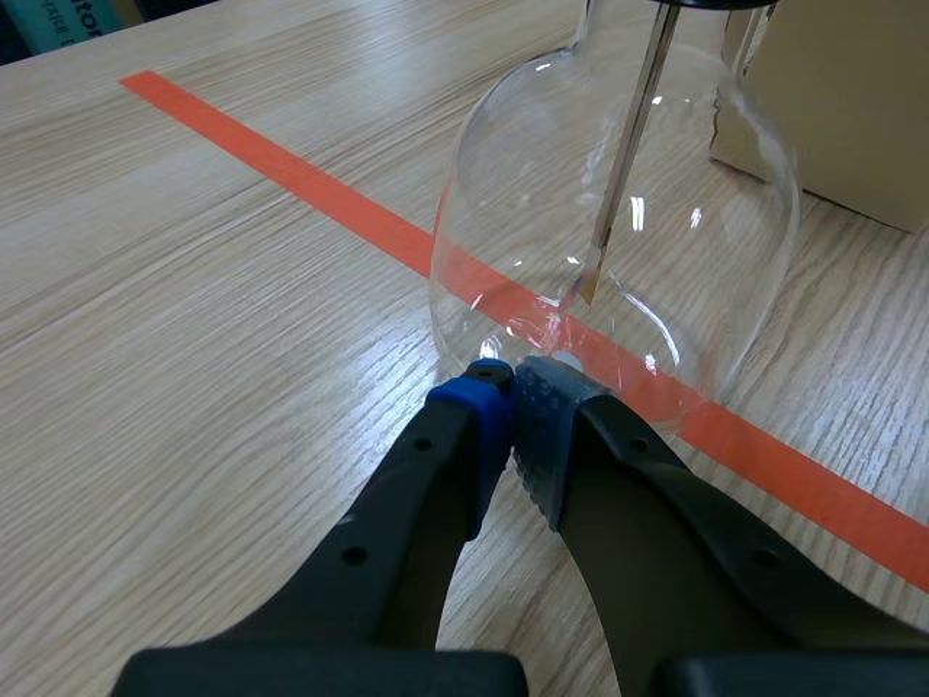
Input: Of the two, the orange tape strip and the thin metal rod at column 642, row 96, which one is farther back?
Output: The orange tape strip
